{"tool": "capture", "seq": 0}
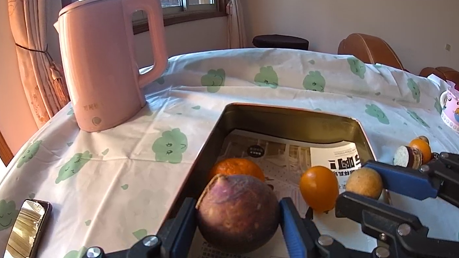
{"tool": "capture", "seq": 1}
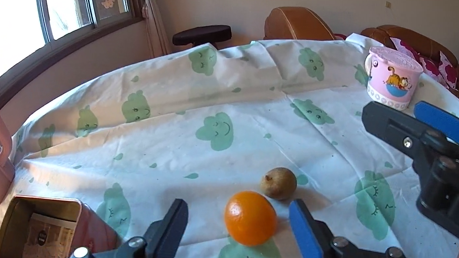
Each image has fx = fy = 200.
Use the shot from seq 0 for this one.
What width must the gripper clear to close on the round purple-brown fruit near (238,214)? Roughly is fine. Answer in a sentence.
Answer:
The round purple-brown fruit near (238,214) has a width of 5 centimetres.
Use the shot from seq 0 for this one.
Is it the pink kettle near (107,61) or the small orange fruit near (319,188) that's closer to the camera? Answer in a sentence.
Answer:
Of the pink kettle near (107,61) and the small orange fruit near (319,188), nearest the camera position is the small orange fruit.
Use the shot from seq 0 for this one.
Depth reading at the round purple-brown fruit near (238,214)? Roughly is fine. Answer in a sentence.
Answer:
The round purple-brown fruit near (238,214) appears at a camera distance of 9 centimetres.
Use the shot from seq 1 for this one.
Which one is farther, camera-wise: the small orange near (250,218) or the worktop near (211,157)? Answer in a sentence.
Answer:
Looking at the small orange near (250,218) and the worktop near (211,157), the one further back is the worktop.
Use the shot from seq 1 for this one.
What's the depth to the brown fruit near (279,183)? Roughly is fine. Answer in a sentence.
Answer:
Relative to the camera, the brown fruit near (279,183) sits at a depth of 15 centimetres.
